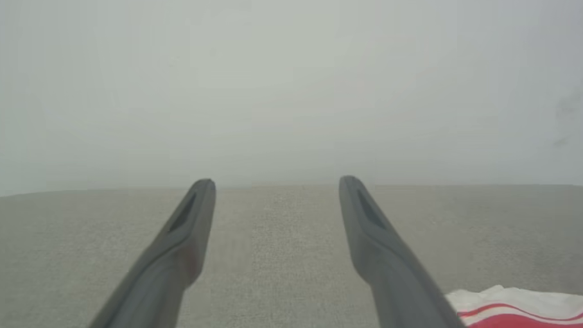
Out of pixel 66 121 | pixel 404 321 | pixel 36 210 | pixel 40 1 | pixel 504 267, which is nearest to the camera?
pixel 404 321

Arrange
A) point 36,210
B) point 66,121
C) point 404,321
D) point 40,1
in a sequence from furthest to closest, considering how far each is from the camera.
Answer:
point 66,121
point 40,1
point 36,210
point 404,321

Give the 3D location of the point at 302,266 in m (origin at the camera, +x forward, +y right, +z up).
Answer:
(0.320, 0.011, -0.104)

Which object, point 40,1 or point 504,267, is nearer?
point 504,267

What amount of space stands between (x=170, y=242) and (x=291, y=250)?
0.904 ft

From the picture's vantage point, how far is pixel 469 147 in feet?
2.31

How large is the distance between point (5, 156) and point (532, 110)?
3.589 ft

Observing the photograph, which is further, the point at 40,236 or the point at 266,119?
the point at 266,119

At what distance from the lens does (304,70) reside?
1.918 ft

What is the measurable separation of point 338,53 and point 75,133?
51.2 cm

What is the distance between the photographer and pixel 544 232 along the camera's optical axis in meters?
0.40

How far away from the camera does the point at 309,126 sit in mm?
633

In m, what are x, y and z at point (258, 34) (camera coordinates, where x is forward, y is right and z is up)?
(0.549, -0.058, 0.226)

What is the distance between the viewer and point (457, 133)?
0.68 m

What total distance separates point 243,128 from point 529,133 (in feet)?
2.13

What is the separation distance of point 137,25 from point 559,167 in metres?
0.99

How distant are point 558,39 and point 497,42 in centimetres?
14.0

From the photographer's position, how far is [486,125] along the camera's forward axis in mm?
685

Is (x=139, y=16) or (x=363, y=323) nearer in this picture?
(x=363, y=323)

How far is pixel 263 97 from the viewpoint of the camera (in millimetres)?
596

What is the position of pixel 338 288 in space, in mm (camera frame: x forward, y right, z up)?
(296, 44, -118)

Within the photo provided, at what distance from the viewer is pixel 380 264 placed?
0.07m

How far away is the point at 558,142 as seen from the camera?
731mm
